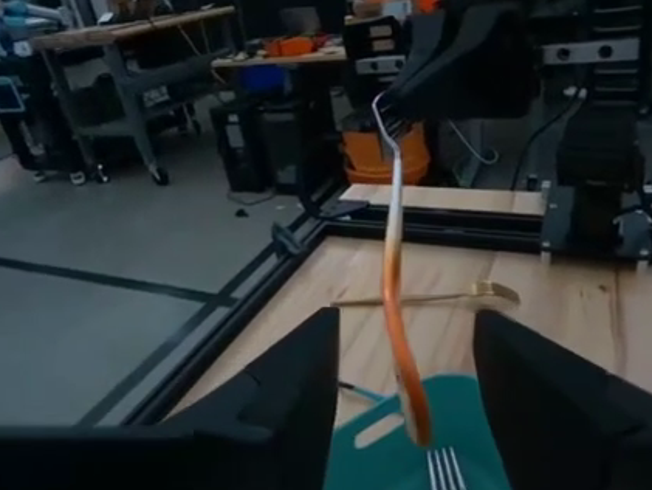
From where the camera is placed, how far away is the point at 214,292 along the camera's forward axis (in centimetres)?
231.6

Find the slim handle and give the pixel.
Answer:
[398, 315]

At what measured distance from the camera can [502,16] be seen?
0.790 ft

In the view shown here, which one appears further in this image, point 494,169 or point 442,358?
point 494,169

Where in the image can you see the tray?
(383, 470)

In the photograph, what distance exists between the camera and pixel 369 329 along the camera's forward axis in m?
0.545

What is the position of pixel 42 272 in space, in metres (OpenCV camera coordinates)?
(-1.494, 0.145, 2.782)

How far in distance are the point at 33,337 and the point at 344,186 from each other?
1822 millimetres

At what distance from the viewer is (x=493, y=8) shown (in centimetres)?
24.7

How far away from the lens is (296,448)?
0.217ft

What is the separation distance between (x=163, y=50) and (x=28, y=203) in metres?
1.473

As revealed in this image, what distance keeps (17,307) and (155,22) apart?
216.3cm

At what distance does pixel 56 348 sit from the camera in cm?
213.8

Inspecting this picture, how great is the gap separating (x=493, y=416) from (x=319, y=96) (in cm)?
320.2

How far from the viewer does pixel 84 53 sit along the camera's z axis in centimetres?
370.4

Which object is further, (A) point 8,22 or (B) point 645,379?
(A) point 8,22

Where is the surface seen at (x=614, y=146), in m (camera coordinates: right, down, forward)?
(0.307, -0.105, 0.508)

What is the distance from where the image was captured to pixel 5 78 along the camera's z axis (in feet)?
12.250

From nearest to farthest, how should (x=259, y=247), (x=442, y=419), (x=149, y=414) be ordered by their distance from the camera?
1. (x=442, y=419)
2. (x=149, y=414)
3. (x=259, y=247)
